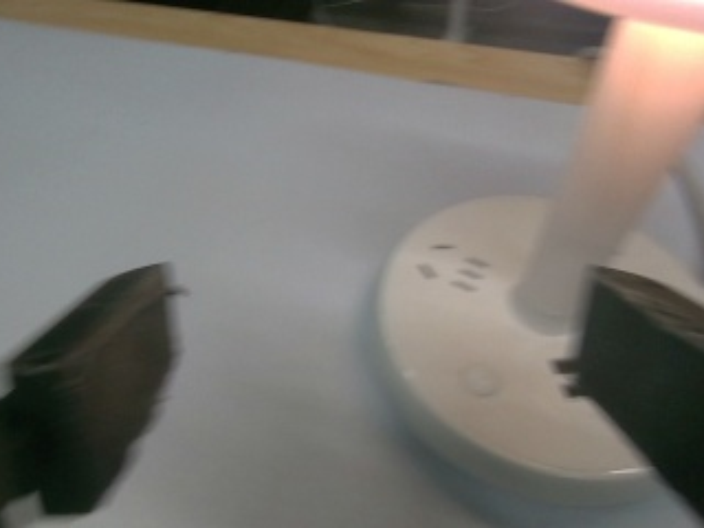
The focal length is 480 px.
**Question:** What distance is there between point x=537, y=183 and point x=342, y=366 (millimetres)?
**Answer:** That's roughly 147 millimetres.

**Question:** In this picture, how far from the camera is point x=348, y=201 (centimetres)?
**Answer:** Somewhere near 25.0 centimetres.

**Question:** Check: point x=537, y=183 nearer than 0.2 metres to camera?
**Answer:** No.

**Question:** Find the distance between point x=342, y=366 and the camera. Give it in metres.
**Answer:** It's about 0.190 metres away.

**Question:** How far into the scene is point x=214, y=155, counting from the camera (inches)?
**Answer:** About 10.8 inches.

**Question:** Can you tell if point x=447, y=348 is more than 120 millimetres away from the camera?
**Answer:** Yes.

